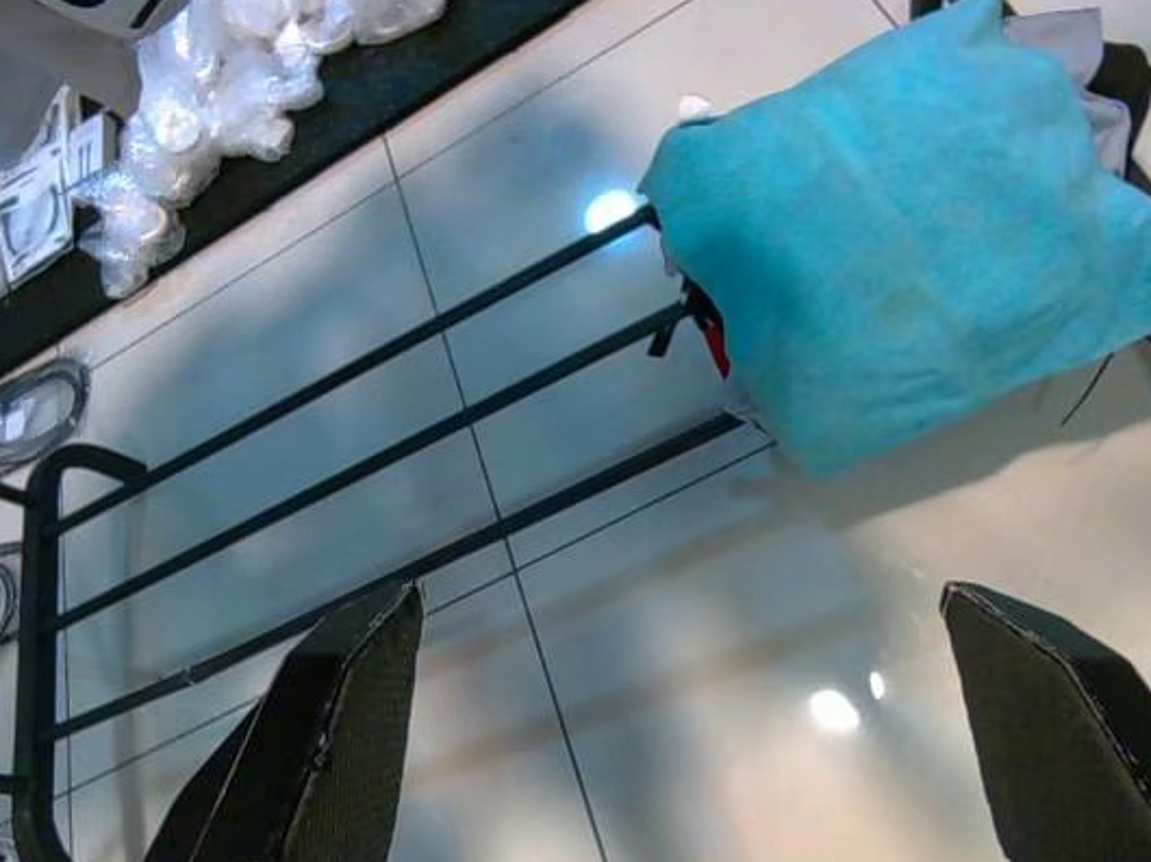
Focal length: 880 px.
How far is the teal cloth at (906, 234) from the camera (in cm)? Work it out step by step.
Physical size ≈ 25.5 cm
Edge pixels: (723, 317), (1093, 150)
Size in the image = √((1093 − 723)² + (317 − 150)²) = 406 px
Depth = focal length × physical size / size in the image = 880 × 25.5 / 406 = 55.3 cm
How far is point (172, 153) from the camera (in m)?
1.097
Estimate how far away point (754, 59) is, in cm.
89.5
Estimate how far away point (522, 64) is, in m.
1.026
